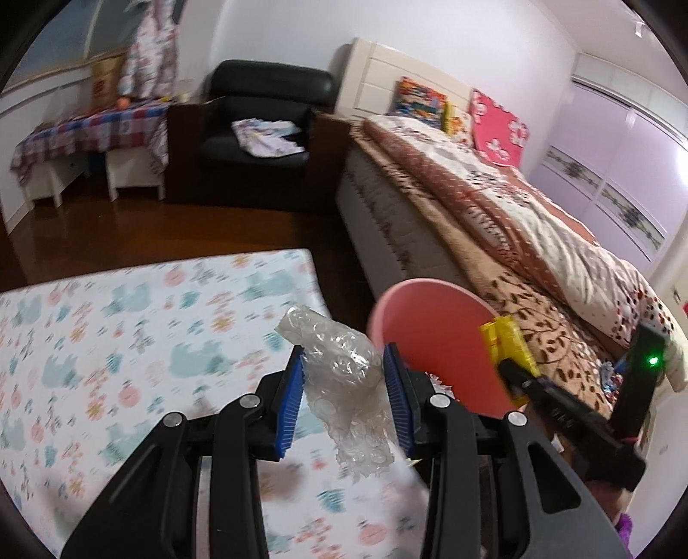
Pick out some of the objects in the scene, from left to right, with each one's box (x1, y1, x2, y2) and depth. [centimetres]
black leather armchair: [199, 60, 335, 211], 118.1 cm
white folded cloth: [232, 118, 305, 158], 106.0 cm
bed: [336, 39, 685, 553], 87.4 cm
floral blanket: [351, 125, 614, 417], 35.8 cm
pink plastic bucket: [368, 278, 514, 418], 38.3 cm
colorful patterned pillow: [392, 77, 447, 129], 143.0 cm
colorful patterned pillow: [442, 101, 474, 148], 155.8 cm
pink pillow: [471, 90, 529, 168], 172.4 cm

